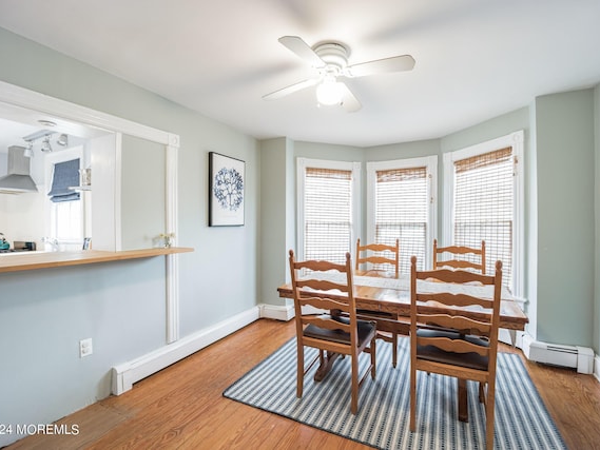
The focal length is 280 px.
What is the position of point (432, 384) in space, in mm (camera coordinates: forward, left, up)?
(2239, -1082, -1292)

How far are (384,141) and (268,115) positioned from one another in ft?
5.92

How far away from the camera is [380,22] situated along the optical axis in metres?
1.57

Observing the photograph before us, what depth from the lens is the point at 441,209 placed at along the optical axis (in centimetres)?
373

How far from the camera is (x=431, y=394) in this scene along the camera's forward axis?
2.10 m

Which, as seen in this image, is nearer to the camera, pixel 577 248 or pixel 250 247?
pixel 577 248

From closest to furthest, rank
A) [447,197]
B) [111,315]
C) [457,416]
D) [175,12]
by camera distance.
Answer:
[175,12], [457,416], [111,315], [447,197]

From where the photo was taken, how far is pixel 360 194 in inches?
166

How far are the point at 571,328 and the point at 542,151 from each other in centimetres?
161

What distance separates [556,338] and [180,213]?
370 cm

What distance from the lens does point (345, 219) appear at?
4.20m

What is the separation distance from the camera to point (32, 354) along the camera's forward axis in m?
1.83

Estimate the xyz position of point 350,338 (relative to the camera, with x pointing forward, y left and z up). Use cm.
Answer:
(192, -35, -78)

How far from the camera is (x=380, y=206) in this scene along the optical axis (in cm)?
416

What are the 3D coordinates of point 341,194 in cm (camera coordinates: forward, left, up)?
(420, -63, 46)

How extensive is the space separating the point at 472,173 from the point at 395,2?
101 inches

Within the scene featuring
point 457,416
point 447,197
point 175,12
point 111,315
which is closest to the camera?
point 175,12

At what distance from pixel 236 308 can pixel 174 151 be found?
77.1 inches

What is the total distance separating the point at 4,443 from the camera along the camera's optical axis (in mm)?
1708

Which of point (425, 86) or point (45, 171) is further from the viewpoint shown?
point (45, 171)

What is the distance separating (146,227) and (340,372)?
6.98 ft

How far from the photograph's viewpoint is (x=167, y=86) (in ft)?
8.02
